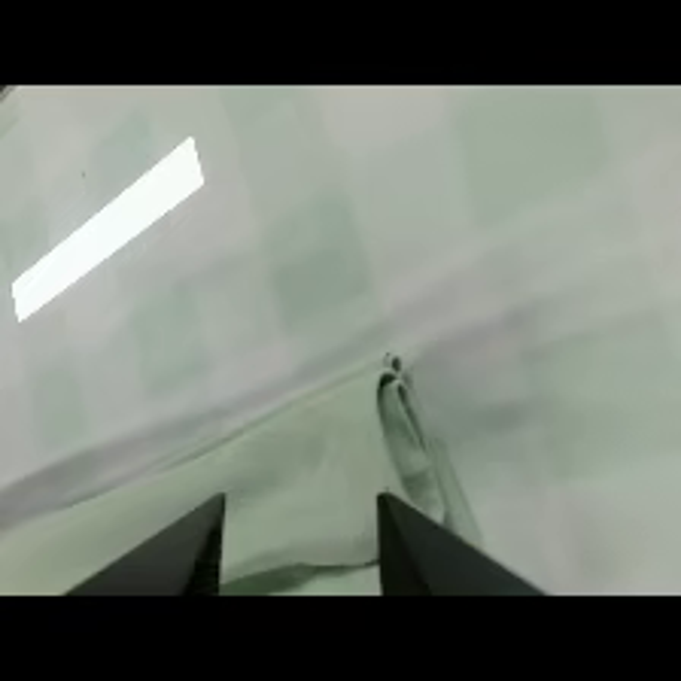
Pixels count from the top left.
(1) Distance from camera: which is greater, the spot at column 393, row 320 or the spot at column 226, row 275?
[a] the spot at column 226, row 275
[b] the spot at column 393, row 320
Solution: [a] the spot at column 226, row 275
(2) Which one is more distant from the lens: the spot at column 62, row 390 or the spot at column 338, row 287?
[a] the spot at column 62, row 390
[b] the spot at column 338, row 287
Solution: [a] the spot at column 62, row 390
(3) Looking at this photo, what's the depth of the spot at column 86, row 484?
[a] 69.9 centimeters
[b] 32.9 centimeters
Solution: [b] 32.9 centimeters
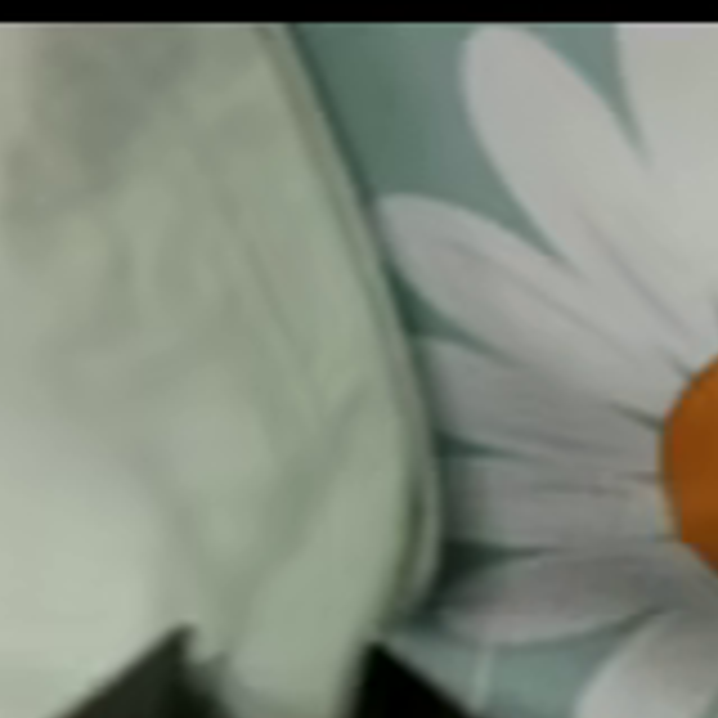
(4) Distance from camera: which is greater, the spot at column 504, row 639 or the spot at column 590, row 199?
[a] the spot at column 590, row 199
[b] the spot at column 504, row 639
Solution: [b] the spot at column 504, row 639
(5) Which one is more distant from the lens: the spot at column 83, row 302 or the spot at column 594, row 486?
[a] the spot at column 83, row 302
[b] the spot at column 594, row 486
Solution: [a] the spot at column 83, row 302
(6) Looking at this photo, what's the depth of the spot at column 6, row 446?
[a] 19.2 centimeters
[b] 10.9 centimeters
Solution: [a] 19.2 centimeters
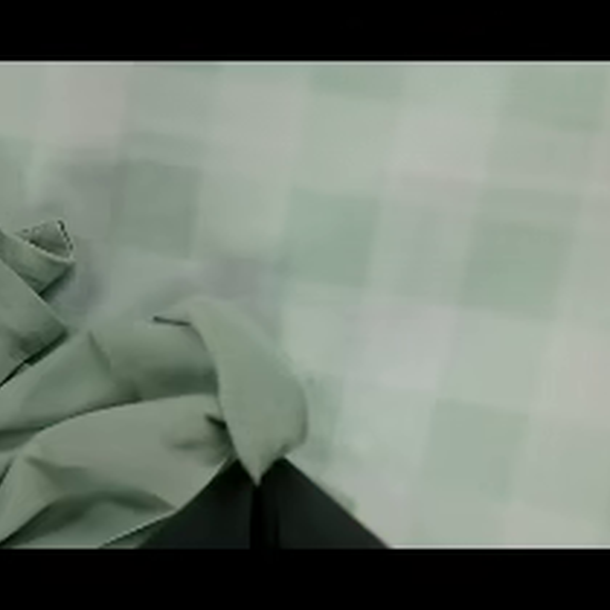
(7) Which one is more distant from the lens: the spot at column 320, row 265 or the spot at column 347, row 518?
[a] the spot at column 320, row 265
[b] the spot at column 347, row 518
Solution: [a] the spot at column 320, row 265
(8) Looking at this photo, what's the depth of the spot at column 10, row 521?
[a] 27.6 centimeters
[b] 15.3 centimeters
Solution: [a] 27.6 centimeters
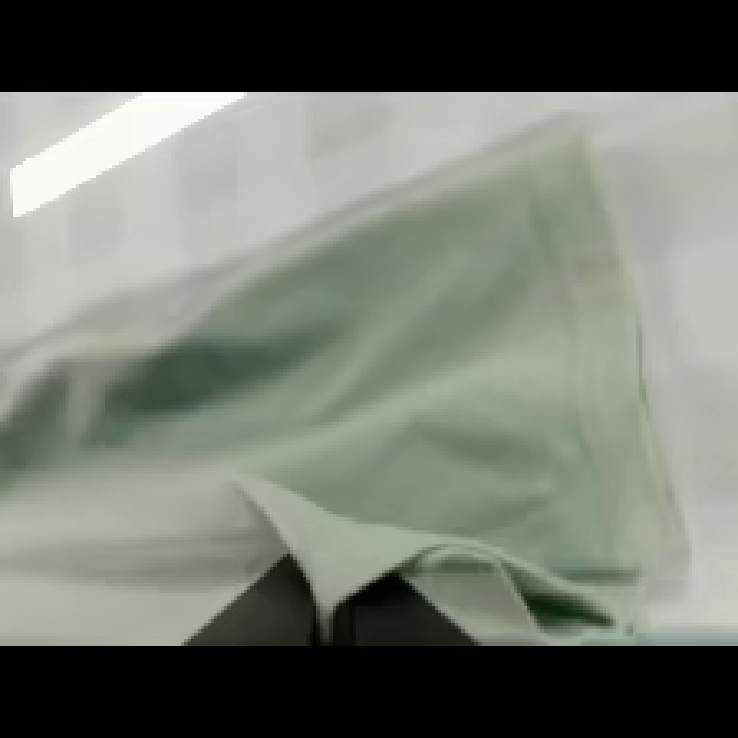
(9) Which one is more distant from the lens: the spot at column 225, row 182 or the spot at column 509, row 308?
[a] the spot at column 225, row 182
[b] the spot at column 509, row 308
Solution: [a] the spot at column 225, row 182
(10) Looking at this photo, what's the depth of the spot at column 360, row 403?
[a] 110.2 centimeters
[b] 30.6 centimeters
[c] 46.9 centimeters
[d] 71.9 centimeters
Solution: [b] 30.6 centimeters
